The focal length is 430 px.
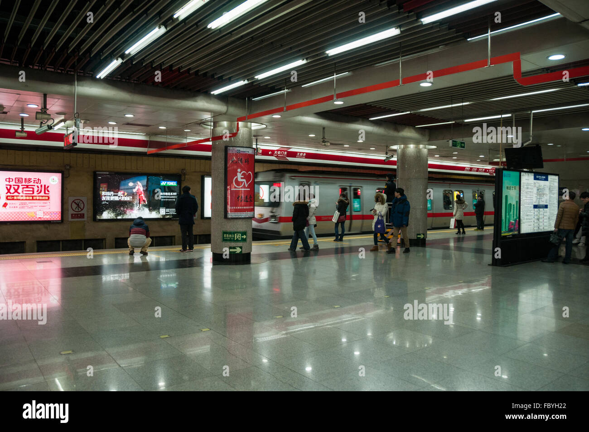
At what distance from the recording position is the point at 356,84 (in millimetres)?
7801

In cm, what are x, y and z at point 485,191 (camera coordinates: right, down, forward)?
(1045, -131, 2333)

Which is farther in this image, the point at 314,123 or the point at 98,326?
the point at 314,123

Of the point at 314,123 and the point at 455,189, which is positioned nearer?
the point at 314,123

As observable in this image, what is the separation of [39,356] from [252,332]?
6.61ft

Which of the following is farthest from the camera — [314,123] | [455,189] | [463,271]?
[455,189]

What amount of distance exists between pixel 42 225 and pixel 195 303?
31.6ft

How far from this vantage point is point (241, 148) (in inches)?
370

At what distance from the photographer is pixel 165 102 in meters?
8.55

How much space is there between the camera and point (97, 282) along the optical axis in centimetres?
729

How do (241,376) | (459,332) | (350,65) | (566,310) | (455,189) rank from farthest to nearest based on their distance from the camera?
1. (455,189)
2. (350,65)
3. (566,310)
4. (459,332)
5. (241,376)

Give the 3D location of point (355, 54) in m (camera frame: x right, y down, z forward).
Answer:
(0.95, -2.51, 6.64)

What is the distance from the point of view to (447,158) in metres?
20.5

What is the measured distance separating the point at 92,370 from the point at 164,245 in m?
12.3

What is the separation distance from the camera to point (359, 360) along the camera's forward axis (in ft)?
12.7

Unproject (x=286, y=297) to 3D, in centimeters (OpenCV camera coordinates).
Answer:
(-12, 120, 634)

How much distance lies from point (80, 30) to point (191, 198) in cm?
540

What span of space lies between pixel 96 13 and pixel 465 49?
506 cm

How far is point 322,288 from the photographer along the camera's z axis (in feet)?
23.0

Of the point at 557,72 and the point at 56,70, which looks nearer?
the point at 557,72

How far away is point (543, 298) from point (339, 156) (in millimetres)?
13507

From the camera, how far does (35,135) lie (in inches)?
497

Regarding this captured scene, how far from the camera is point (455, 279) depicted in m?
7.76
